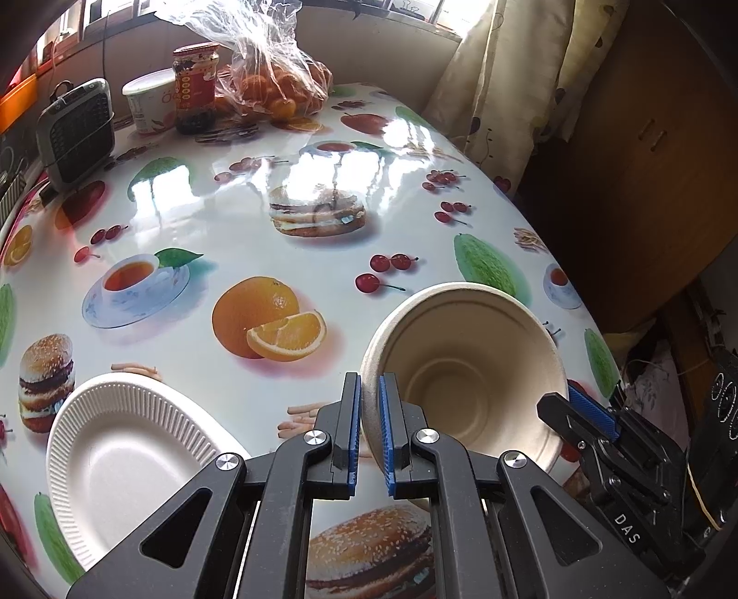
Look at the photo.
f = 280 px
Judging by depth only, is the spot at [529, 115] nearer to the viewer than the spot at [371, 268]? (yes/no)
no
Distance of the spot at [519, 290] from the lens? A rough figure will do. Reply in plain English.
Looking through the camera, the spot at [519, 290] is about 27 centimetres away.
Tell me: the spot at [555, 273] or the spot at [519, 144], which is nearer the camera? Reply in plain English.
Of the spot at [555, 273] and the spot at [519, 144], the lower depth value goes to the spot at [555, 273].
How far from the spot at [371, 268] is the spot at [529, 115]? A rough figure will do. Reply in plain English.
Measured point to point, the spot at [529, 115] and the spot at [371, 268] are 52 centimetres apart.
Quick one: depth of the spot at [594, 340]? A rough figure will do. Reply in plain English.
In camera coordinates, the spot at [594, 340] has a depth of 27 centimetres.
